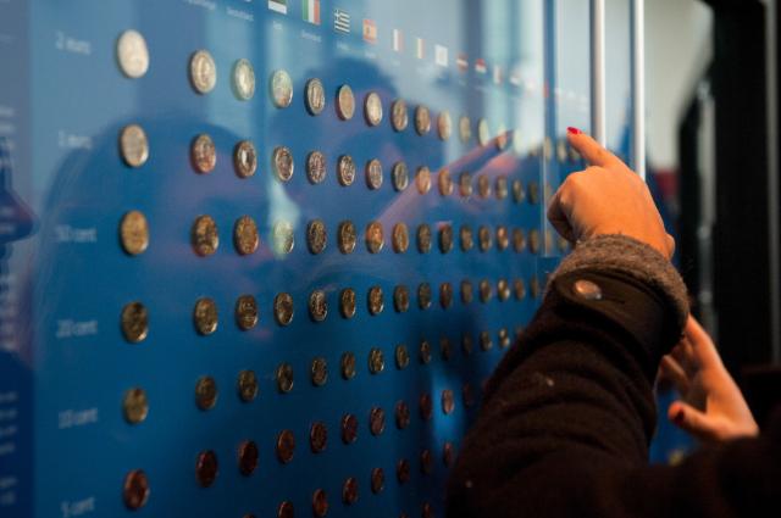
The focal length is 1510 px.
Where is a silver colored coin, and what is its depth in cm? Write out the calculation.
Position in the image: (132, 54)
Edges: (129, 31), (136, 78)
Size in the image = √((136 − 129)² + (78 − 31)²) = 48 px
Real size ≈ 2.5 cm
Depth = focal length × real size ÷ size in the image = 1510 × 2.5 ÷ 48 = 78.6 cm
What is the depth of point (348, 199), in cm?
96.3
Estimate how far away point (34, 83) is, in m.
0.75
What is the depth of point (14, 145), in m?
0.74
